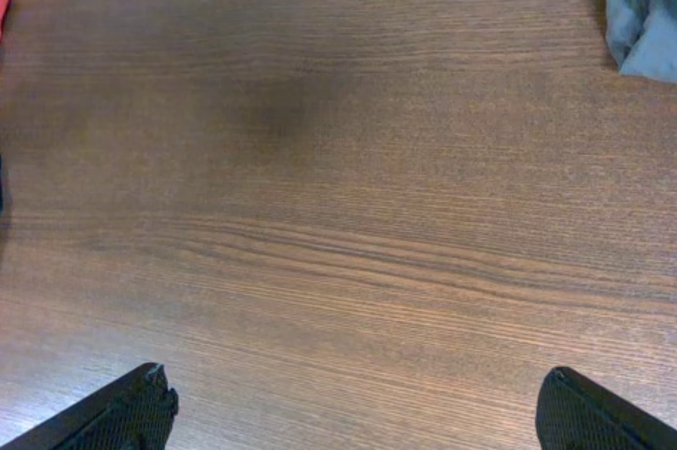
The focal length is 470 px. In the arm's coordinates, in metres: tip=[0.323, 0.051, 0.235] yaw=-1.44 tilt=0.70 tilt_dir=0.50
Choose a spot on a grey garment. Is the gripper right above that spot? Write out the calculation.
Grey garment: pixel (666, 49)
Going straight down, the gripper lands at: (458, 340)
Offset right in the image ≈ 0.139 m
Offset up in the image ≈ 0.182 m
Image right, in the arm's axes = (cos(yaw), sin(yaw)) = (cos(-1.44), sin(-1.44)) = (0.130, -0.991)
Image up, in the arm's axes = (-sin(yaw), cos(yaw)) = (0.991, 0.130)
Move = offset right × image right + offset up × image up = 0.139 × (0.130, -0.991) + 0.182 × (0.991, 0.130) = (0.198, -0.114) m
Target = tip + move = (0.323, 0.051) + (0.198, -0.114) = (0.521, -0.063) m
Length of the move = √(0.198² + (-0.114)²) = 0.228 m
Lined up (within 0.02 m)? 0.228 ≥ 0.02, so no
